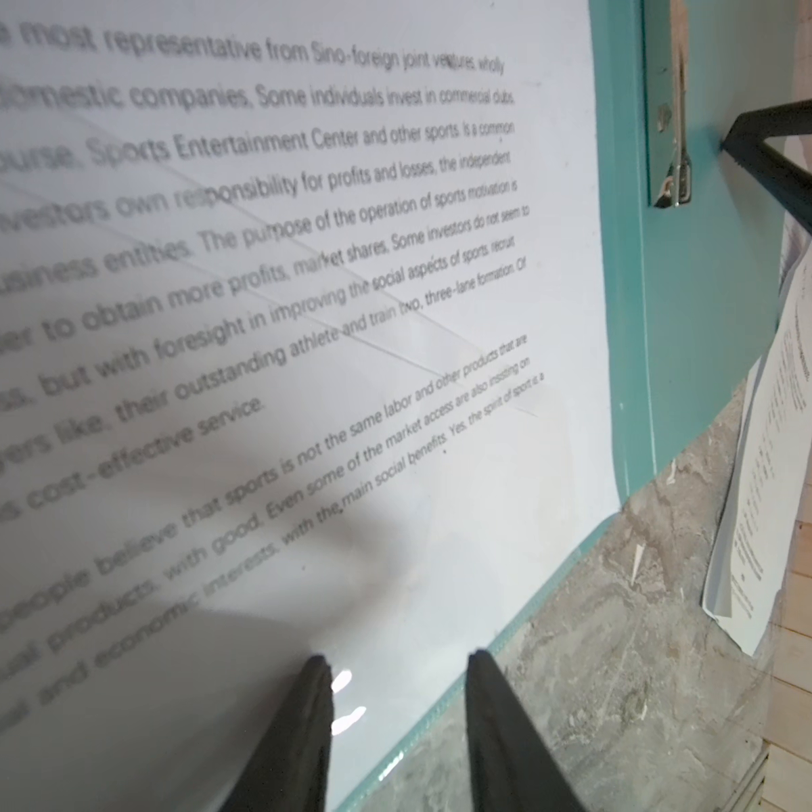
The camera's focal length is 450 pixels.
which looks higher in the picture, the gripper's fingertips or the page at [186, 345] The page at [186, 345].
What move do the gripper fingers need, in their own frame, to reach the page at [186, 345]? Left 3.2 centimetres, up 6.5 centimetres and forward 0.7 centimetres.
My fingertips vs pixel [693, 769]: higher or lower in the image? Higher.
